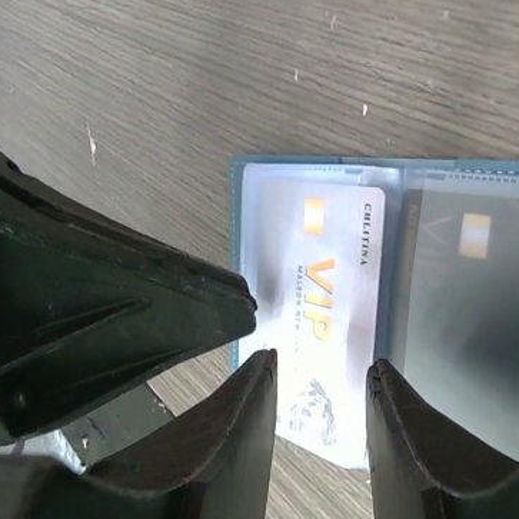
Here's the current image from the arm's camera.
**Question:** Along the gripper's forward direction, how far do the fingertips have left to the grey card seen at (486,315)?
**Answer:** 0.009 m.

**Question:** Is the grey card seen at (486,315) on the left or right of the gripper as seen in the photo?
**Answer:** Right.

